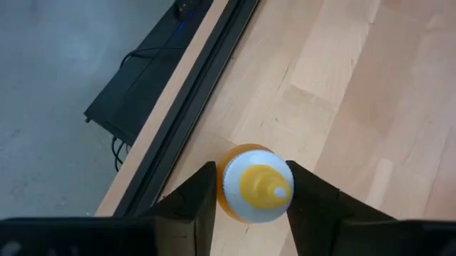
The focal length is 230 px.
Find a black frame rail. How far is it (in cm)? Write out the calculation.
Location: (155, 167)
Opposite edges: (174, 101), (200, 115)
Size in pixels = sqrt((200 - 174)^2 + (115 - 101)^2) = 30 px
Actual size ≈ 2.2 cm
Depth = focal length * actual size / size in pixels = 230 * 2.2 / 30 = 16.9 cm
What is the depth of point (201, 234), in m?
0.064
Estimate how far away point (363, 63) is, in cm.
20.4
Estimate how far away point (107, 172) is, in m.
0.961
